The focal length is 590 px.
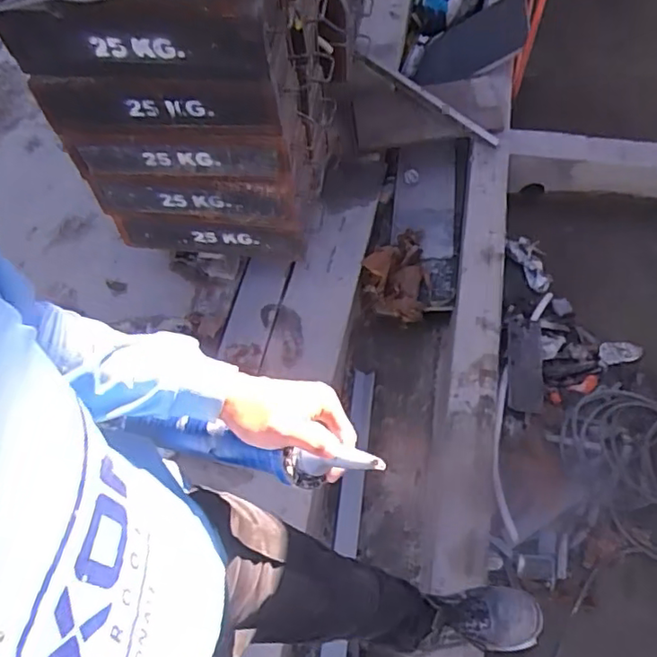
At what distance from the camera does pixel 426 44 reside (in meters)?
2.436

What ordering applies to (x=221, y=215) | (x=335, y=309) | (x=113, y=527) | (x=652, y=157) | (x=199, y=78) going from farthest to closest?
1. (x=652, y=157)
2. (x=335, y=309)
3. (x=221, y=215)
4. (x=199, y=78)
5. (x=113, y=527)

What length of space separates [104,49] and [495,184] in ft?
3.991

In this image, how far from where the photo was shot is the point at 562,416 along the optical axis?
163.4cm

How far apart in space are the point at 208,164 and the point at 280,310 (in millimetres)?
512

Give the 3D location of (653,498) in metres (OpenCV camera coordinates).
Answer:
(0.850, 0.444, 1.533)

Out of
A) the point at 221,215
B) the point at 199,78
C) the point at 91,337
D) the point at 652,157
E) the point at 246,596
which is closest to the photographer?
the point at 91,337

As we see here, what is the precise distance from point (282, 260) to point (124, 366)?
1.258m

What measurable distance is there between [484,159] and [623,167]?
1.526ft

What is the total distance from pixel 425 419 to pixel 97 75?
4.004 feet

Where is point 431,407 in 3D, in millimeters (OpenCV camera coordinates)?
(305, 233, 1743)

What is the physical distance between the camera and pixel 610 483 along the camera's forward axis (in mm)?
1559

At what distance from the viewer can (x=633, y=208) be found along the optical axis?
6.627ft

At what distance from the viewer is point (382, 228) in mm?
1992

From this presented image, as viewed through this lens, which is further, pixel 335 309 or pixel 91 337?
pixel 335 309

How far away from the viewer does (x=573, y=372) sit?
171.8 cm

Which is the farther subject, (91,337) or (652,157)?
(652,157)

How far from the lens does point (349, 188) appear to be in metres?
2.043

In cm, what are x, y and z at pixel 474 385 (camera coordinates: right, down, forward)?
(38.1, 14.9, 153.5)

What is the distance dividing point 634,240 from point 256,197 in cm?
134.2

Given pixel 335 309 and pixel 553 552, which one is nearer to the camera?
pixel 553 552

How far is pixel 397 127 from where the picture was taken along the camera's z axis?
6.867 feet

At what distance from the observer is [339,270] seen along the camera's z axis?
173.9 cm
